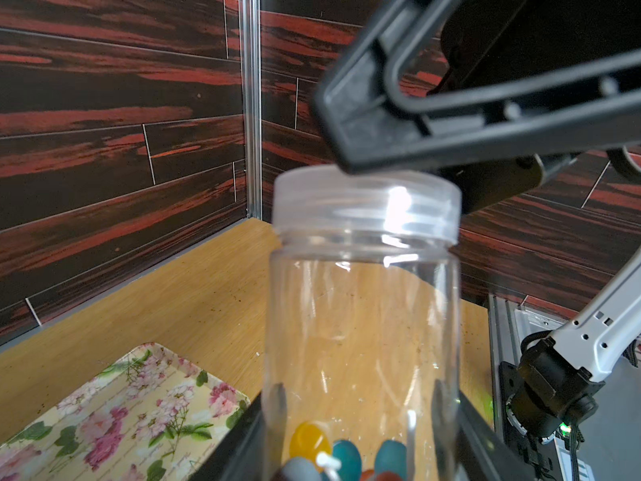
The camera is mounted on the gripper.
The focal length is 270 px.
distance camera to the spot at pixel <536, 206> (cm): 53.2
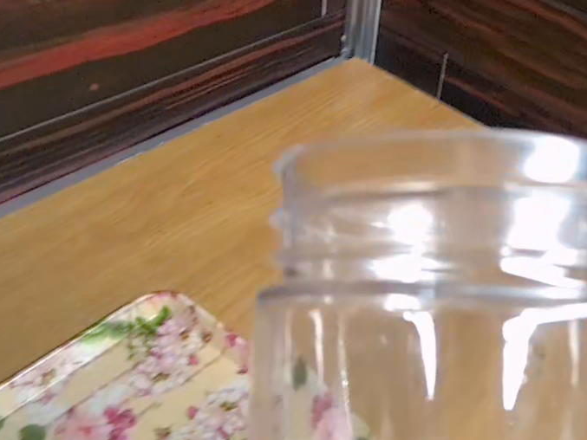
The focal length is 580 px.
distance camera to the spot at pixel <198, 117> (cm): 67.8
